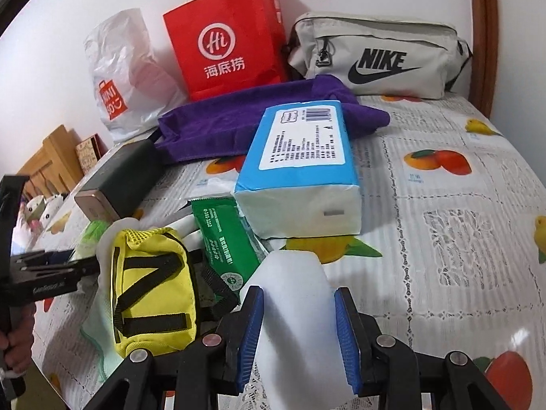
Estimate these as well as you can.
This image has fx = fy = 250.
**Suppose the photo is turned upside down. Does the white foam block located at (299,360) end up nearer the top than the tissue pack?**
Yes

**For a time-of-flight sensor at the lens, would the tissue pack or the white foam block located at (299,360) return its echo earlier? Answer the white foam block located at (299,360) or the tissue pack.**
The white foam block

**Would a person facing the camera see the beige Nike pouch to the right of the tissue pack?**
No

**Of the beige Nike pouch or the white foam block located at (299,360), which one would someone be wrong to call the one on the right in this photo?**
The white foam block

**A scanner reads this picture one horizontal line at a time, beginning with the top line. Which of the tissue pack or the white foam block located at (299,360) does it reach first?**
The tissue pack

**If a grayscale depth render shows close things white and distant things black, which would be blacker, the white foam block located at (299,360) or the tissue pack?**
The tissue pack

